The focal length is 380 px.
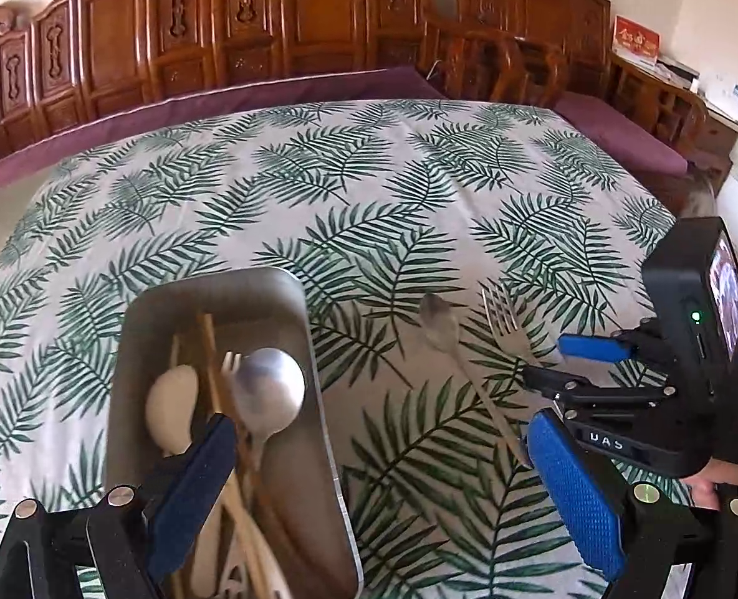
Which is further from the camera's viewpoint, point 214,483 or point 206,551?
point 206,551

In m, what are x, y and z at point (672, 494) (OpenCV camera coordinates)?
(0.217, 0.139, 0.183)

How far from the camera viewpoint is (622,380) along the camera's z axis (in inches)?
9.86

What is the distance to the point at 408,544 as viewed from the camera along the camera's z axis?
0.179 meters

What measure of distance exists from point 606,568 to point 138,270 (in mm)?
379

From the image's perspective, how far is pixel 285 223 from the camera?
0.357m

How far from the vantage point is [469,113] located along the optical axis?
1.907 ft

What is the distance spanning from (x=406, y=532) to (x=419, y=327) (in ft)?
0.478

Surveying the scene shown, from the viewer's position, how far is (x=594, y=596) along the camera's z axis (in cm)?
14.6

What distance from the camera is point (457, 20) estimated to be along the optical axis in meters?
1.032

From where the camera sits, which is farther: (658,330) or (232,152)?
(232,152)

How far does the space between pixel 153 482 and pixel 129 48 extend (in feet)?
4.454

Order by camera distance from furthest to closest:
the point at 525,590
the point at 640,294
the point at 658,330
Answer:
the point at 640,294 → the point at 658,330 → the point at 525,590

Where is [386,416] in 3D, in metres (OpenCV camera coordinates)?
(0.011, 0.073, 0.232)

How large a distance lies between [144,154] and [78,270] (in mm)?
247

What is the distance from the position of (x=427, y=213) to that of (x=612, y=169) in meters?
0.372

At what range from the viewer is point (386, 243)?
33.7 cm

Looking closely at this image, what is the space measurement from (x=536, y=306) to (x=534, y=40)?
77.0 cm

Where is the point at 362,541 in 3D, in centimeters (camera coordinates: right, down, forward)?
(-0.5, 13.2, 18.0)

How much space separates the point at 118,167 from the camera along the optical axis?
1.473 feet

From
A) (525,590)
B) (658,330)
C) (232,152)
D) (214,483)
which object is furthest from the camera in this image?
(232,152)

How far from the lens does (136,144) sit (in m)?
0.498

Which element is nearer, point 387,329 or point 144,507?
point 144,507
